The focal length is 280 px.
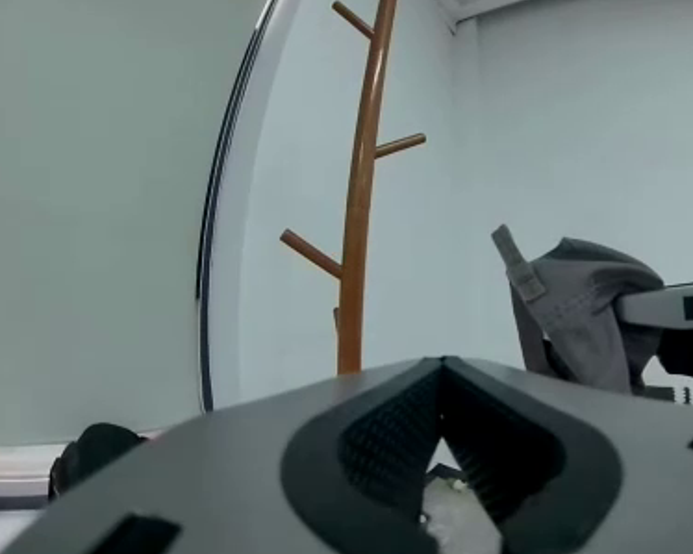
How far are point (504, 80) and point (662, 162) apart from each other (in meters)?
0.834

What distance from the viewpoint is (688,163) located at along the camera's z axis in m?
0.473

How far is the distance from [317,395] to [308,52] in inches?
33.64

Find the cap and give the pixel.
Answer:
(584,310)

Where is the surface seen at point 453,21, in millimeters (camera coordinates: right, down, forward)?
(495, -1417, 1073)

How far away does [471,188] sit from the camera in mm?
1140

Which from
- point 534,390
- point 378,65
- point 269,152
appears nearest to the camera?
point 534,390

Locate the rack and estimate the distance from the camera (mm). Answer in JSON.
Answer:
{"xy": [358, 199], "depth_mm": 335}

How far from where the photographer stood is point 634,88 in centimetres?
56.7

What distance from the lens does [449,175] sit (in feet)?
3.829

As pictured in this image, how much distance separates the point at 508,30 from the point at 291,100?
4.226 ft

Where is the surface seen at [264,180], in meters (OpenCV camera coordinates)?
(-0.201, -0.217, 0.648)

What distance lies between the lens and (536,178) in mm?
936

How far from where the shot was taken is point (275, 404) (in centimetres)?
8.5

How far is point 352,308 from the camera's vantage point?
341 mm

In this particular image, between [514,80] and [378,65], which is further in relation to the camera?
[514,80]

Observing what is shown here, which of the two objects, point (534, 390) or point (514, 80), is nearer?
point (534, 390)

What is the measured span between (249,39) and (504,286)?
1.327 meters

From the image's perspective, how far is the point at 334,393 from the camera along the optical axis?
88mm
